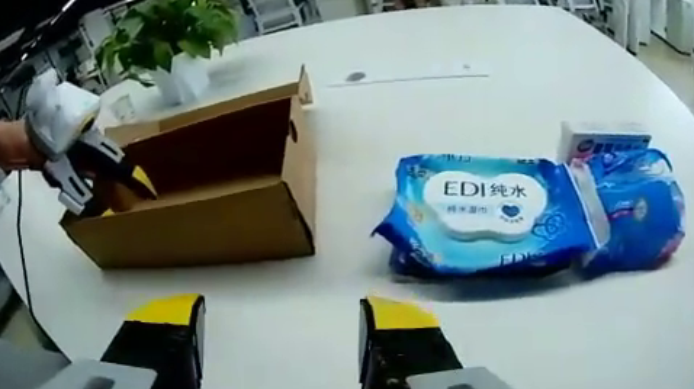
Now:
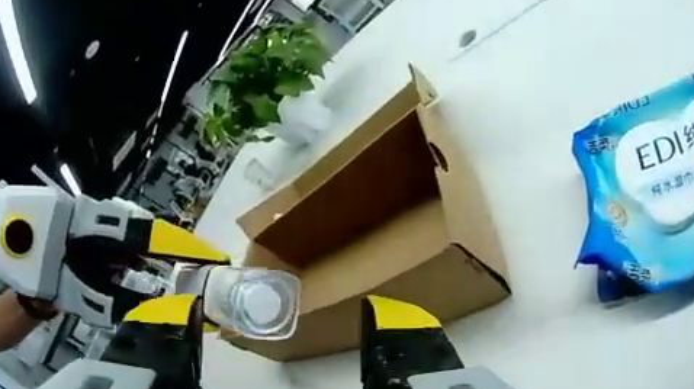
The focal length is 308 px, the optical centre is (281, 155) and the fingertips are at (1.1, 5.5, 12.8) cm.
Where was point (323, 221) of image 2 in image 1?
[173, 155]
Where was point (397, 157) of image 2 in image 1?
[257, 126]
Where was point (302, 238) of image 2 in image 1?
[151, 165]
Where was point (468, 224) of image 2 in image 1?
[298, 183]
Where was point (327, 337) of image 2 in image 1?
[150, 243]
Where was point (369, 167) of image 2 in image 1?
[231, 126]
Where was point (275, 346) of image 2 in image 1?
[100, 242]
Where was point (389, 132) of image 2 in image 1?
[261, 105]
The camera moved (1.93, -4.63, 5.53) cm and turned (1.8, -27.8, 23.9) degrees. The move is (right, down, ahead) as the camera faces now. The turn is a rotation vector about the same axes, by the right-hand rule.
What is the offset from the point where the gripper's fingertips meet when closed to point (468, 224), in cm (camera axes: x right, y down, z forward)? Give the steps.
Same point in image 1: (298, 183)
Lens distortion: too large to triangulate
Depth ≈ 15.8 cm
Right of the camera ≈ 11.3 cm
Down from the camera ≈ 4.2 cm
From the fingertips = (right, down, depth) - fingertips = (11.3, 4.2, 15.8) - (1.1, 5.5, 12.8) = (10.2, -1.3, 3.0) cm
If I closed now, would that point be between the fingertips? no
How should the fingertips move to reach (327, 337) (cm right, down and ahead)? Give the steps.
Same point in image 1: (150, 243)
Lens distortion: too large to triangulate
Depth ≈ 23.3 cm
Right of the camera ≈ 4.0 cm
Down from the camera ≈ 15.9 cm
From the fingertips = (right, down, depth) - fingertips = (4.0, 15.9, 23.3) - (1.1, 5.5, 12.8) = (2.9, 10.4, 10.5) cm
If I closed now, would that point be between the fingertips? no
